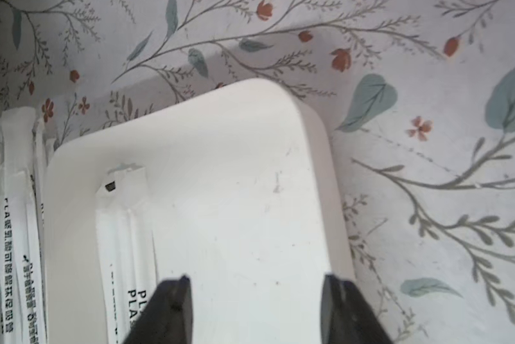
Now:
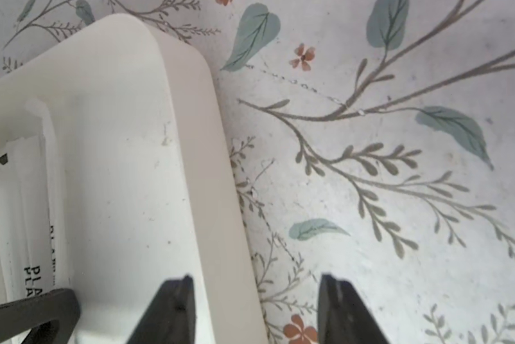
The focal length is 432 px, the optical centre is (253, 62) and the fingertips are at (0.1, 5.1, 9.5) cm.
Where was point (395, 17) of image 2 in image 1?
[514, 103]
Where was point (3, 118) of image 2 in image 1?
[119, 150]
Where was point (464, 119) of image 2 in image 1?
out of view
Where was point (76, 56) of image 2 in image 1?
[207, 107]
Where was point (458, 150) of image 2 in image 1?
out of view
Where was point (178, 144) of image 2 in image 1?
[310, 196]
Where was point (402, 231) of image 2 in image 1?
out of view
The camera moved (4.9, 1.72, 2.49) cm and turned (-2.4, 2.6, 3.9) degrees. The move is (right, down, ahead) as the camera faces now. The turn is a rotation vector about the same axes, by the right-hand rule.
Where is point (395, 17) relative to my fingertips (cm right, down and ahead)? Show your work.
In image 1: (514, 103)
Lens distortion: small
With the camera's turn undone = (514, 103) rotated by (2.4, -2.6, -3.9) degrees = (489, 67)
Shift in x = 489 - 395 = 94 px
Pixels from centre = 489 - 253 = 236 px
Depth = (focal length * move right - pixels from centre * move ahead) / shift = (432 * 4.9 - 236 * 2.49) / 94 = (2116.8 - 587.64) / 94 = 1529.16 / 94 = 16.3 cm
Right of the camera = (x - centre x) * depth / focal length = (395 - 253) * 16.3 / 432 = 5.4 cm
Down from the camera = (y - centre y) * depth / focal length = (17 - 62) * 16.3 / 432 = -1.7 cm
Offset = (right, down, depth) - fingertips = (5.4, -1.7, 16.3) - (0.1, 5.1, 9.5) = (5.3, -6.8, 6.8) cm
Between the fingers? no
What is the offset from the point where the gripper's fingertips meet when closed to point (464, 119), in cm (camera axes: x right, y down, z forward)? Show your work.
In image 1: out of view, so can't triangulate
Depth: about 14.9 cm
Right of the camera: about 7.3 cm
Down from the camera: about 1.8 cm
Offset = (right, down, depth) - fingertips = (7.3, 1.8, 14.9) - (0.1, 5.1, 9.5) = (7.2, -3.3, 5.4) cm
Between the fingers? no
